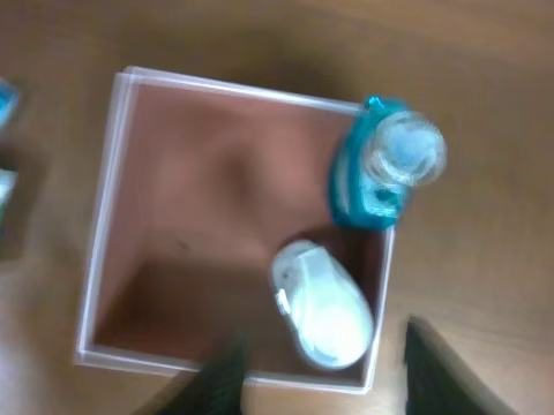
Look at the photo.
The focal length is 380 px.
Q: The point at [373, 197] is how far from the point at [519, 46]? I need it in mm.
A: 268 mm
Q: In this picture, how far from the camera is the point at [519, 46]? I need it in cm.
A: 33.7 cm
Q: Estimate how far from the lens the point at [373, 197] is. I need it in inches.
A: 8.1 in
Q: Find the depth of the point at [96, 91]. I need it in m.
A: 0.350 m
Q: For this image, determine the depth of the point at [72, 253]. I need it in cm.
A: 34.7 cm
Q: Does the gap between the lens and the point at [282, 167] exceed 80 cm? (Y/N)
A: N
